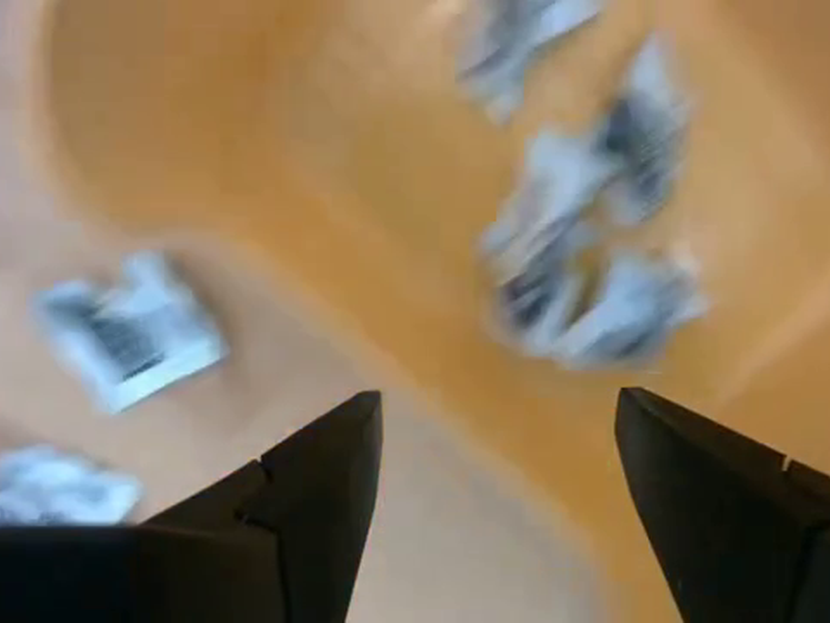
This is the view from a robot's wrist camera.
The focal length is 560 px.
What would the camera-frame (x right, y up, z backward) coordinates of the small white packet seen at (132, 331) be, in mm, if you shifted the origin to the gripper's fingertips? [-114, 13, -75]
